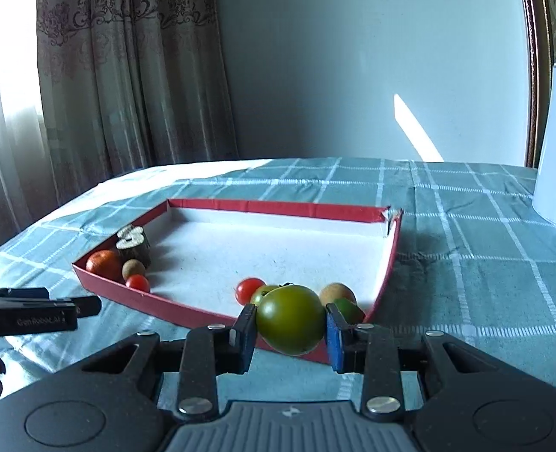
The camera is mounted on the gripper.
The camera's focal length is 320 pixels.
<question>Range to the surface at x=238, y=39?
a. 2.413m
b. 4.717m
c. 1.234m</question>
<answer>c</answer>
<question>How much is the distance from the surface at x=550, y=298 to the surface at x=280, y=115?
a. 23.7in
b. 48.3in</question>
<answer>b</answer>
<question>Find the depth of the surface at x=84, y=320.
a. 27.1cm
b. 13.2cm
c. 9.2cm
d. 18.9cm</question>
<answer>a</answer>
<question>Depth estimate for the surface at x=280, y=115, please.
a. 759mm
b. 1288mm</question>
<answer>b</answer>
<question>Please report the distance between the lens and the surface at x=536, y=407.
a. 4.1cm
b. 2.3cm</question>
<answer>a</answer>
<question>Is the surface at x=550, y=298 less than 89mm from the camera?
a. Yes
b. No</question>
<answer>b</answer>
